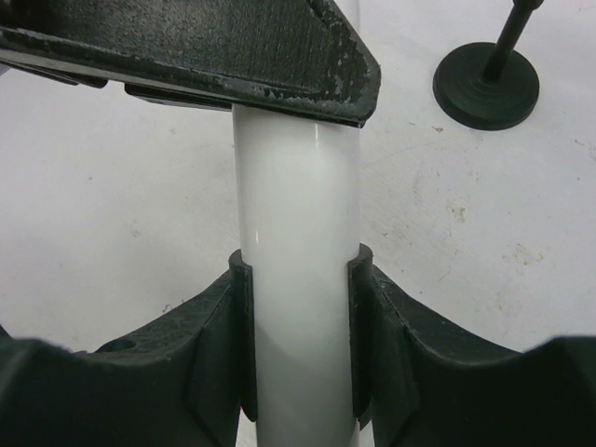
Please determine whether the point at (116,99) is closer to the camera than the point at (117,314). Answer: No.
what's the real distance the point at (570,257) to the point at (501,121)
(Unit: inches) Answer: 5.9 inches.
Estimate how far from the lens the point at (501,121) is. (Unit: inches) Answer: 15.9 inches.
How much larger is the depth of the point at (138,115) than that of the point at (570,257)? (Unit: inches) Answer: 4.0 inches.
